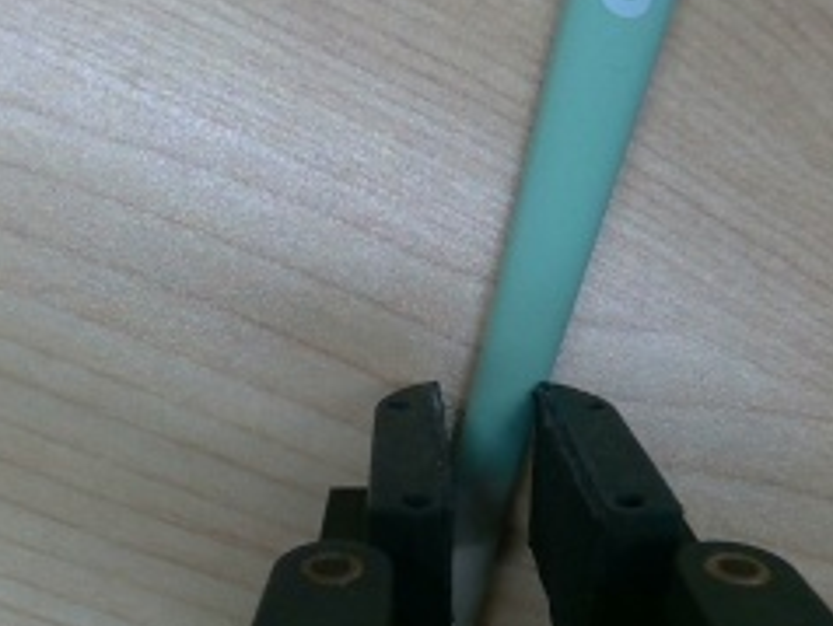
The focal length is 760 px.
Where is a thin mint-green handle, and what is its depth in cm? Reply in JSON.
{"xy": [607, 43], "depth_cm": 9.8}
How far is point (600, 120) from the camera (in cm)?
10.0
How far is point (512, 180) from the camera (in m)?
0.107
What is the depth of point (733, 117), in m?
0.109
